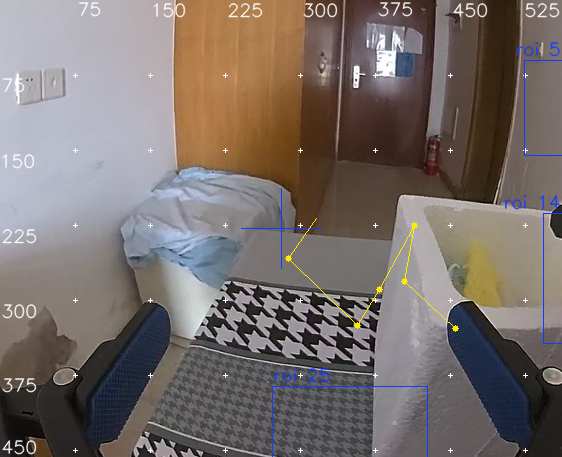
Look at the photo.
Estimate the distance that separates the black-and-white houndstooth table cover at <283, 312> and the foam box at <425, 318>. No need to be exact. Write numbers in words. Twenty-six centimetres
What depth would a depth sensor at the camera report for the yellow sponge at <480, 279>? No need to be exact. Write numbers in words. Twenty-four centimetres
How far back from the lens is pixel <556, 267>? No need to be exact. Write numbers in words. Twenty-three centimetres
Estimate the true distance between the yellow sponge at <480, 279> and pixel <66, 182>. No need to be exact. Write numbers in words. One hundred five centimetres
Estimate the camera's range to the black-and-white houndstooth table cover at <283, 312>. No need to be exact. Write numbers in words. Thirty-nine centimetres
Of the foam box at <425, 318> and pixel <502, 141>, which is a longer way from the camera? Pixel <502, 141>
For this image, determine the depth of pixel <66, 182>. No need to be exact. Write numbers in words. Eighty-seven centimetres
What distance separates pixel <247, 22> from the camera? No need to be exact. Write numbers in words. One hundred nineteen centimetres
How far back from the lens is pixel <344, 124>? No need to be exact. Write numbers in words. Three hundred sixty-five centimetres
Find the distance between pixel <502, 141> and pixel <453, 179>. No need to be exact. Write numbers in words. Ninety-four centimetres
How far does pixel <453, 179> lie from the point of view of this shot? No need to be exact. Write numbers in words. Two hundred eighty-six centimetres
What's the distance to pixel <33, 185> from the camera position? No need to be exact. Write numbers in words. Seventy-four centimetres
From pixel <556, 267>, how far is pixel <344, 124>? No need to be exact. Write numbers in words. Three hundred sixty-six centimetres
